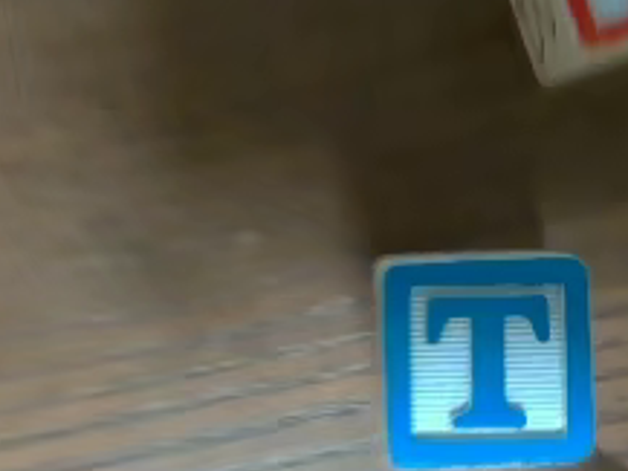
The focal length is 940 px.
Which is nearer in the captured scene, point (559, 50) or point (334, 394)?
point (559, 50)

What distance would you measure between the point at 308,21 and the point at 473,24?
2.9cm

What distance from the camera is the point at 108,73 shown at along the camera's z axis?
167 millimetres

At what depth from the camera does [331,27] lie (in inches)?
6.51

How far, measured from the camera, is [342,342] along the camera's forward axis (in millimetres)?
165

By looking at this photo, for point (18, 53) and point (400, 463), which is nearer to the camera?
point (400, 463)

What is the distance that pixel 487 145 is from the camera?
0.538 ft

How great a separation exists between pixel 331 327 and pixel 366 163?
0.097 ft

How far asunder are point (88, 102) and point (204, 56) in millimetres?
22

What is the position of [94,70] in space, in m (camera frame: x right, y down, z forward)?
(-0.038, -0.029, 0.167)

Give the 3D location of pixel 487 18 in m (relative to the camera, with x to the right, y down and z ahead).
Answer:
(0.031, -0.038, 0.164)

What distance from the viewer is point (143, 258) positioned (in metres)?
0.167

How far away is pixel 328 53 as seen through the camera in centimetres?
16.5

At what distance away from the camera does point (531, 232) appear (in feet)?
0.537

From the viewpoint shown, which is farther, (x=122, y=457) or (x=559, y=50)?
(x=122, y=457)

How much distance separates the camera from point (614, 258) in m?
0.163

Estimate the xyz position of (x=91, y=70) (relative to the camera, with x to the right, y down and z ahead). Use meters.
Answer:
(-0.039, -0.029, 0.167)

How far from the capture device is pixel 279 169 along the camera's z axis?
0.166m

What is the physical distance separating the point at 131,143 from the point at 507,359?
0.250 ft
